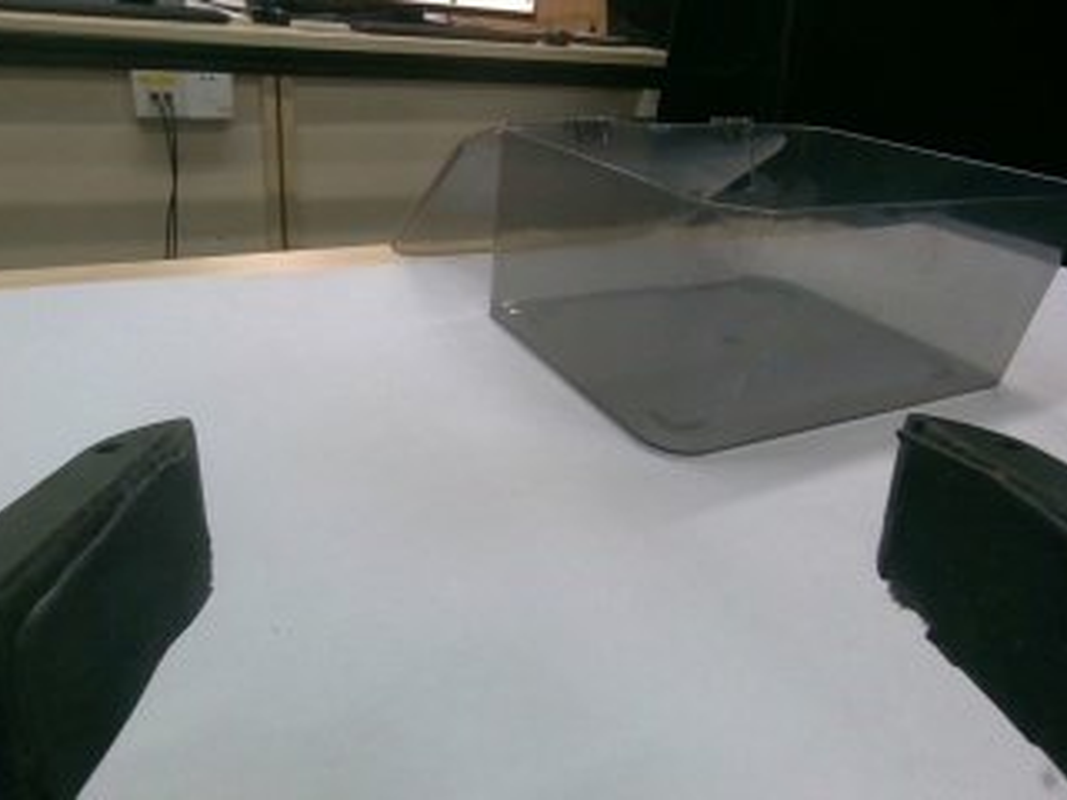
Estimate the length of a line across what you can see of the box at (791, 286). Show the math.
Real size ≈ 25.5 cm
Endpoints: (495, 286), (1045, 286)
Apparent size = 1045 - 495 = 550 px
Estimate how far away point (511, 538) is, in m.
0.232
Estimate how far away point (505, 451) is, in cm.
27.7
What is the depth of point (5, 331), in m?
0.331
